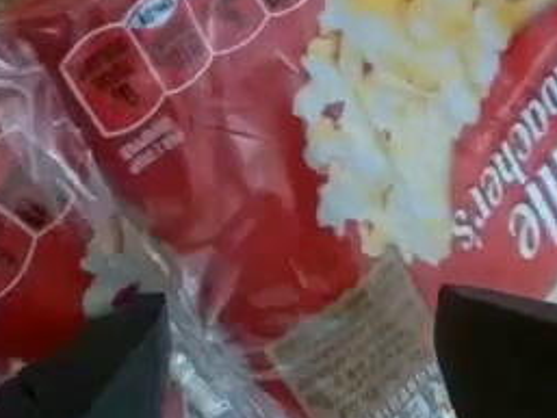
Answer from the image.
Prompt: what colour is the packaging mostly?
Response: mostly red

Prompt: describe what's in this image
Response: A close-up of shiny red snack packets with popcorn pictured on the front, with dark gripper fingers at the bottom corners.

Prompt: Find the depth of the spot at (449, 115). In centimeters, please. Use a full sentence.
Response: The estimated depth of the spot at (449, 115) from the camera is 13.1 centimetres.

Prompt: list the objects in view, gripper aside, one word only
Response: packets

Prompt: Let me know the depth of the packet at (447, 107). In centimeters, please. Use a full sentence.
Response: The estimated depth of the packet at (447, 107) from the camera is 13.1 centimetres.

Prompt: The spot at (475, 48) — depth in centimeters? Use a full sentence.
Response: Looking through the camera, the spot at (475, 48) is about 13.4 centimetres away.

